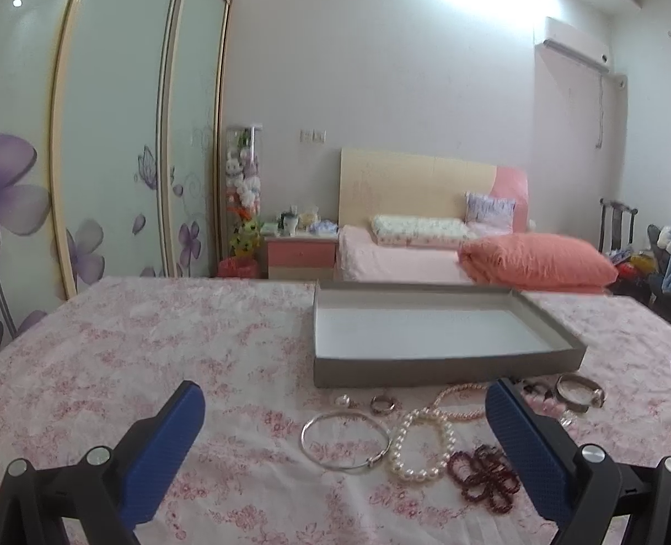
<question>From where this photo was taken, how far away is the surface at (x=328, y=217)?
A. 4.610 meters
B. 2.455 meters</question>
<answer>B</answer>
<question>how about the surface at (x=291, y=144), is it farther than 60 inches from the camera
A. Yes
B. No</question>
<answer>A</answer>
